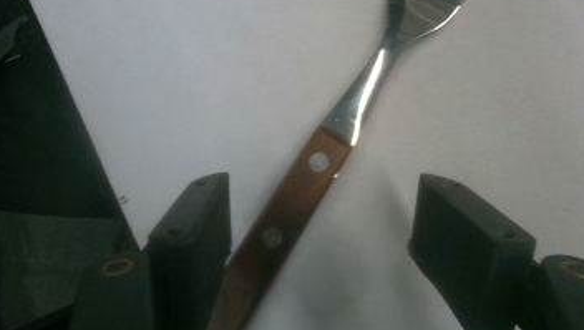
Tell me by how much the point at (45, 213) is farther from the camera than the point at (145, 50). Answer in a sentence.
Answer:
Relative to the point at (145, 50), the point at (45, 213) is further back by 6.2 centimetres.
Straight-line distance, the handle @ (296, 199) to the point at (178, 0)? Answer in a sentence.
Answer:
Between the handle @ (296, 199) and the point at (178, 0), the distance is 8.3 centimetres.
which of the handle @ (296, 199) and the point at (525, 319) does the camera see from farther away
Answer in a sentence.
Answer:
Comparing the point at (525, 319) and the handle @ (296, 199), the more distant object is the handle @ (296, 199).
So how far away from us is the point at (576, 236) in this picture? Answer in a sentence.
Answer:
The camera sees the point at (576, 236) at a depth of 11.4 centimetres.
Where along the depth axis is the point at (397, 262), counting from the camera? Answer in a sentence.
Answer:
The point at (397, 262) has a depth from the camera of 11.6 centimetres.
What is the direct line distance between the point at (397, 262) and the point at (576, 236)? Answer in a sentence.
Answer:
The point at (397, 262) and the point at (576, 236) are 5.8 centimetres apart.
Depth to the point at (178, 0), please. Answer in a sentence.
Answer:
Relative to the camera, the point at (178, 0) sits at a depth of 12.9 centimetres.
